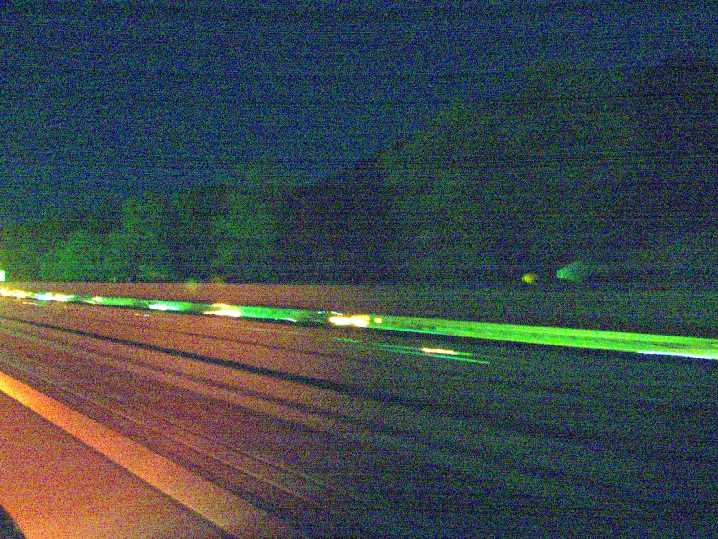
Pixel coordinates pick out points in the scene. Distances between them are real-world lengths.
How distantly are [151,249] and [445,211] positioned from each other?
5086 centimetres

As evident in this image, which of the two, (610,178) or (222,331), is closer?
(222,331)

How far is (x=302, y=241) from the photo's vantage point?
251 ft

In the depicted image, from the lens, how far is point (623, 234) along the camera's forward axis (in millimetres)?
35741

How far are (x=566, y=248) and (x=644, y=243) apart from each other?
5174 centimetres

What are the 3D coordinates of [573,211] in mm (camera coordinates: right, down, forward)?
(15558, -4078, 33784)

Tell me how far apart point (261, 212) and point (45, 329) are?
40.7 meters

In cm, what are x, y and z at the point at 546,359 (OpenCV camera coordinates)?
(87, 41, 215)

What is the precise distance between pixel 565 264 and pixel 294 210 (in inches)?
1945

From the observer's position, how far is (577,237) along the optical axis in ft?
119

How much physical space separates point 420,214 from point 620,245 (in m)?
55.1

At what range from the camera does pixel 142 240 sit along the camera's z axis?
72775 millimetres

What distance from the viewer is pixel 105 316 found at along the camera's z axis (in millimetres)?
35163

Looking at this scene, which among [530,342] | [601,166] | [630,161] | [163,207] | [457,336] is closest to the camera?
[530,342]

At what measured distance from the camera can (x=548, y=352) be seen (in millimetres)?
2211

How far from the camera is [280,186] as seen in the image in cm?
5618

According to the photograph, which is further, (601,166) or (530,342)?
(601,166)

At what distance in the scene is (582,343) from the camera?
2.19 meters

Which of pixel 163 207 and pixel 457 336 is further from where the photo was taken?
pixel 163 207

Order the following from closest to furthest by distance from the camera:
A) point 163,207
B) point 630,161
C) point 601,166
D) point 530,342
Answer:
point 530,342 → point 601,166 → point 630,161 → point 163,207

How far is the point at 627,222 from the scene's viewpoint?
115 feet

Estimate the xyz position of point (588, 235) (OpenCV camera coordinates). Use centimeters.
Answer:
(1775, -258, 3614)

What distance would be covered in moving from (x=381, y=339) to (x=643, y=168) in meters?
33.4
